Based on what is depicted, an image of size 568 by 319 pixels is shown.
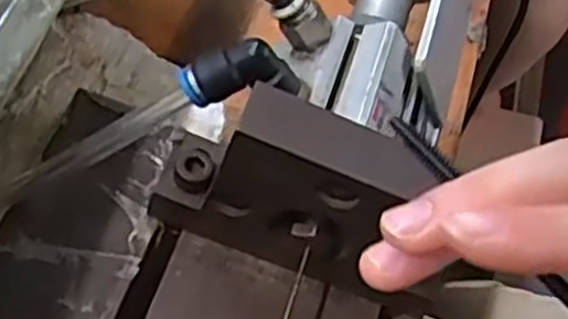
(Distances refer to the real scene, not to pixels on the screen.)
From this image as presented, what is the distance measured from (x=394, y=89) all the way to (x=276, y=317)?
0.088 meters

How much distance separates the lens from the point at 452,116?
373mm

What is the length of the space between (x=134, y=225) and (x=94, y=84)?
74mm

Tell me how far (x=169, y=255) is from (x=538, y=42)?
60.6cm

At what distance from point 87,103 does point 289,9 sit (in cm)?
8.8

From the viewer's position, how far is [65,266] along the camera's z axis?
275 millimetres

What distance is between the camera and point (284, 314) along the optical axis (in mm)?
285

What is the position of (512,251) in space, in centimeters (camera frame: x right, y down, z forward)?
(4.7, 1.9, 16.5)

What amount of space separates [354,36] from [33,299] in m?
0.135

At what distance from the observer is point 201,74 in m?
0.251

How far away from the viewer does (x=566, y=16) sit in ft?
2.501

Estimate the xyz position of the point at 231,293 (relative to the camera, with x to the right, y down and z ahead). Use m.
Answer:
(-0.018, 0.046, 0.285)

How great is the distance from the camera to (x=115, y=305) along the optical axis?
0.273 meters

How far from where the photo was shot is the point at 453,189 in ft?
0.594

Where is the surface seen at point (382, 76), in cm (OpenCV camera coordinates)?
(3.3, -2.8, 27.0)

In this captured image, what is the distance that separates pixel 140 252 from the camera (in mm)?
285

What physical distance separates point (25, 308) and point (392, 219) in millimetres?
138

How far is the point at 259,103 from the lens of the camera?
0.240m
